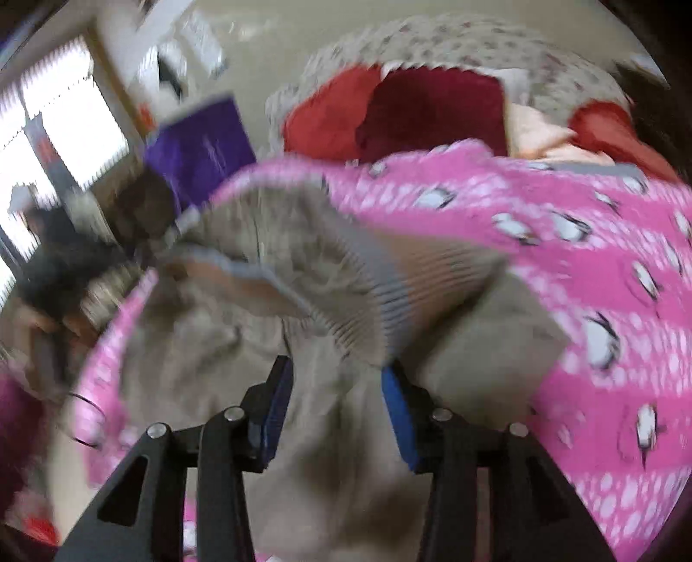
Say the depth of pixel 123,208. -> 1.250 metres
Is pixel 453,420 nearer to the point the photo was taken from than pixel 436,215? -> Yep
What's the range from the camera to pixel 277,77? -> 0.977 metres
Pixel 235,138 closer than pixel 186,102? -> Yep
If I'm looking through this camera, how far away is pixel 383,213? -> 0.290 metres
